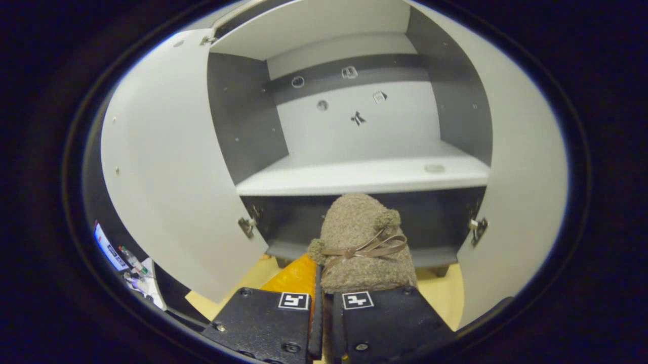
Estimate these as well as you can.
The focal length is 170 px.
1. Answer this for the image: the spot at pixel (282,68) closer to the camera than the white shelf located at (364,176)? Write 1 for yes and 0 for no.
0
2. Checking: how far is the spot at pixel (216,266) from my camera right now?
roughly 22 centimeters
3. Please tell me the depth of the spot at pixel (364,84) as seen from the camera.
roughly 37 centimeters
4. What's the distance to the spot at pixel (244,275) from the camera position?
roughly 28 centimeters
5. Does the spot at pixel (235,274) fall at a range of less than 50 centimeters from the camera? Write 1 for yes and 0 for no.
1
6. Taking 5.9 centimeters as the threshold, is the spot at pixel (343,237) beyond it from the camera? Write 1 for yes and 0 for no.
1
